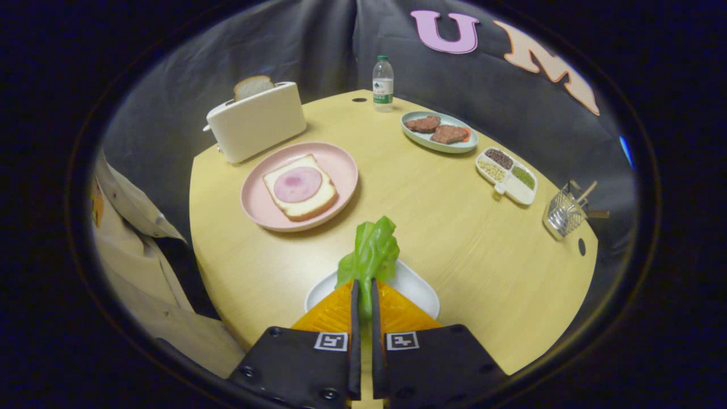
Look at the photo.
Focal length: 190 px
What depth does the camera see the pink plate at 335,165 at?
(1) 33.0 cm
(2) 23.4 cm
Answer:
(1) 33.0 cm
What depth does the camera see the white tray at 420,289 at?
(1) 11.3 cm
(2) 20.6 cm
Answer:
(2) 20.6 cm
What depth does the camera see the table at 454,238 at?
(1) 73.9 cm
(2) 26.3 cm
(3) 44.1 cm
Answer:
(2) 26.3 cm
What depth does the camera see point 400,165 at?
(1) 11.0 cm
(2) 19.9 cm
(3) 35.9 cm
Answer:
(3) 35.9 cm
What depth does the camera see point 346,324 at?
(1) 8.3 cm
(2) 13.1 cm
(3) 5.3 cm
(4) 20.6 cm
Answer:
(1) 8.3 cm
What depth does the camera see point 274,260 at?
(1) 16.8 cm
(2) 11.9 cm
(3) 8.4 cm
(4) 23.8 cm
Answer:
(4) 23.8 cm
